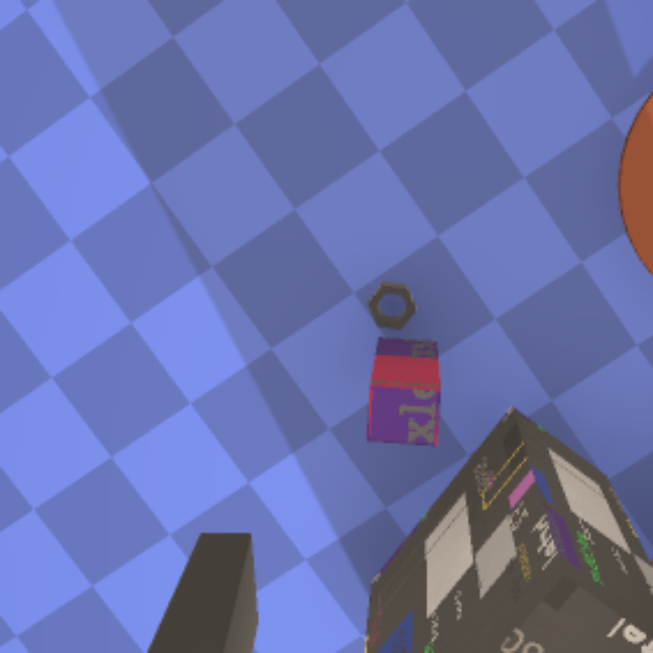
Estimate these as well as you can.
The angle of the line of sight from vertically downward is 15 degrees.
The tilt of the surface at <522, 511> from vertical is 0 degrees.
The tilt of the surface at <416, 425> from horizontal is 0 degrees.
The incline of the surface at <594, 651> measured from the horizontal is 0 degrees.
